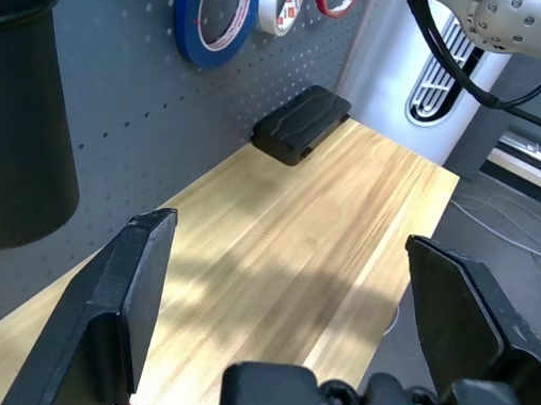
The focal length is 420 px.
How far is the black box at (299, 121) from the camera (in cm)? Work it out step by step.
Physical span ~ 8.2 cm
Opposite edges: (284, 105), (319, 143)
Span in pixels = sqrt((319 - 284)**2 + (143 - 105)**2) = 52 px
Distance from the camera = focal length * physical span / span in pixels = 420 * 8.2 / 52 = 66.2 cm
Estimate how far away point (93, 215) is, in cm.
37.9
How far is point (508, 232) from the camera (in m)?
1.637
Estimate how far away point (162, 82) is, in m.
0.371
